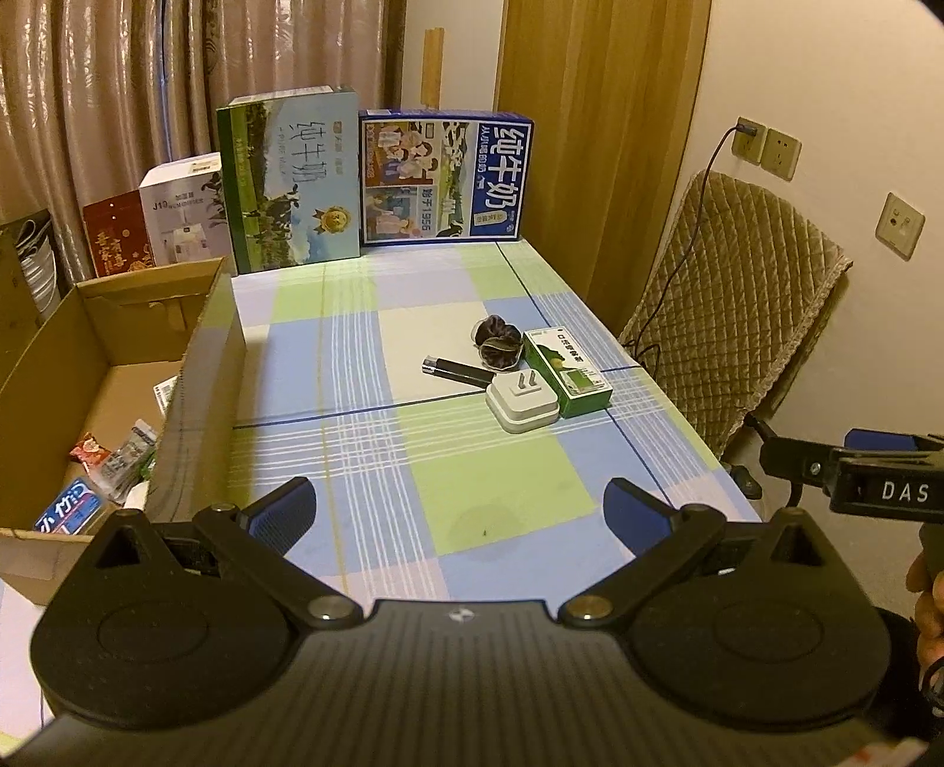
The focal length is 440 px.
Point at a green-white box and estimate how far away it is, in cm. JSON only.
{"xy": [552, 350], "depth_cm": 49.2}
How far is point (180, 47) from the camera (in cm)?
88.4
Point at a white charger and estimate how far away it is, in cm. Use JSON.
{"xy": [523, 400], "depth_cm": 43.5}
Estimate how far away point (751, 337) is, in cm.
73.4
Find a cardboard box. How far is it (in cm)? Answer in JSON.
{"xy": [287, 145], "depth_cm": 52.2}
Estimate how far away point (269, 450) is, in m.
0.392
